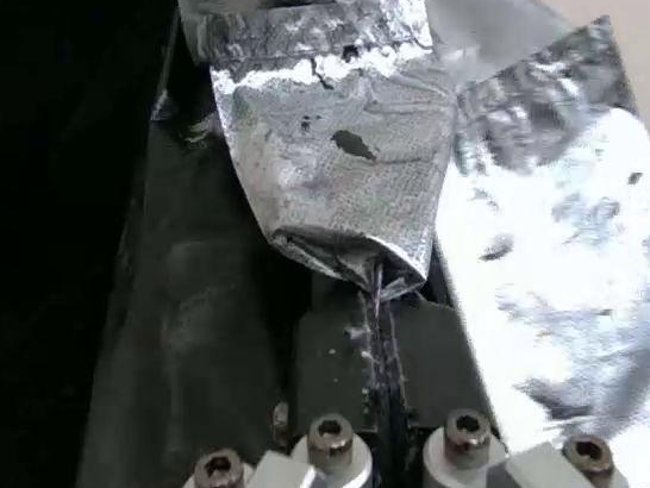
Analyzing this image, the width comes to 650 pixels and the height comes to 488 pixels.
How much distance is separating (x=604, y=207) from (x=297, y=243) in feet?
0.333

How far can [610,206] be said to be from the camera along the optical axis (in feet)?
0.597

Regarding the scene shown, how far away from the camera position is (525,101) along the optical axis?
0.185 metres

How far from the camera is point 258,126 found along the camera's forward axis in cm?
16.1

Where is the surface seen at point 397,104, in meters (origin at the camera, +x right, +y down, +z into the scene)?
(0.021, -0.030, 0.166)

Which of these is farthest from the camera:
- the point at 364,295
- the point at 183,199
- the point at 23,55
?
the point at 23,55

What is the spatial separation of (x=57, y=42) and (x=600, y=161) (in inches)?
8.41

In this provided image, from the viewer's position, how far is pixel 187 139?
18.6 cm

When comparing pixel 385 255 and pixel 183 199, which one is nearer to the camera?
pixel 385 255

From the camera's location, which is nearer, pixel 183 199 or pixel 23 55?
pixel 183 199

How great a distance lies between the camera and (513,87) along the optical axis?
7.34 inches

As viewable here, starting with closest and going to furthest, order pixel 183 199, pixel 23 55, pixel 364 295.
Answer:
pixel 364 295 < pixel 183 199 < pixel 23 55

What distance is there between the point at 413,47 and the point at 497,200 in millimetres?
43

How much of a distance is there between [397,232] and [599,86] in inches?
3.55

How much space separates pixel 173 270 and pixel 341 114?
0.060 m

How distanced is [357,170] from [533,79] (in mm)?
72

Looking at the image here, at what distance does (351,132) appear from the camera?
161 millimetres

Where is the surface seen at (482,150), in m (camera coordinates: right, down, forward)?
(0.049, -0.022, 0.180)

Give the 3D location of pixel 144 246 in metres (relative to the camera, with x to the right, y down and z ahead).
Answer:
(-0.056, 0.001, 0.179)

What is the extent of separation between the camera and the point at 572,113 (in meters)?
0.186

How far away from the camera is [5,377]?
26.3cm

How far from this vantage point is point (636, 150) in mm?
187
